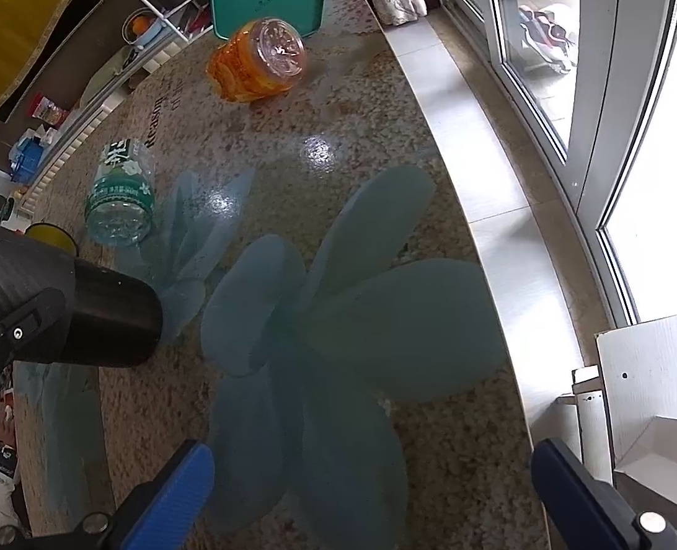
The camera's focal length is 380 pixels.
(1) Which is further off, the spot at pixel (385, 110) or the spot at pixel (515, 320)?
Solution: The spot at pixel (515, 320).
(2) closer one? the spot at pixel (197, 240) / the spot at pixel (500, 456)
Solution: The spot at pixel (500, 456).
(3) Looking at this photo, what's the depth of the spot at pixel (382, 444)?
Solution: Roughly 16.7 centimetres.
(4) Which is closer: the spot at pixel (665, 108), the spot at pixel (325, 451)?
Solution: The spot at pixel (325, 451).
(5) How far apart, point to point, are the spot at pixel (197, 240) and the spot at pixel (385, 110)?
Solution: Roughly 15.7 centimetres.
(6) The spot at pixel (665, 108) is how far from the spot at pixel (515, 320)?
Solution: Roughly 61.1 centimetres.
